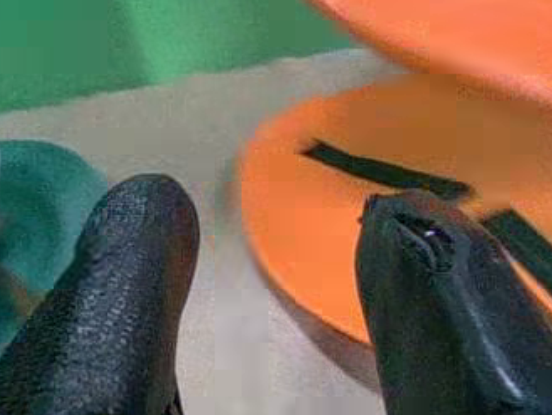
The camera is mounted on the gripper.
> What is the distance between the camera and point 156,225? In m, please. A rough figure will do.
About 0.08 meters from the camera.
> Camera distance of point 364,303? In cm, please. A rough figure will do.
Estimated at 10 centimeters.
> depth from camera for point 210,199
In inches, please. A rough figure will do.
Maybe 14 inches.
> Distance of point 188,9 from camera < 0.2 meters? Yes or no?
No.
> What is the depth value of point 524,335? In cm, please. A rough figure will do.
It's 7 centimeters away.
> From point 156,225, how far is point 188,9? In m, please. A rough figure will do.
Just about 0.41 meters.
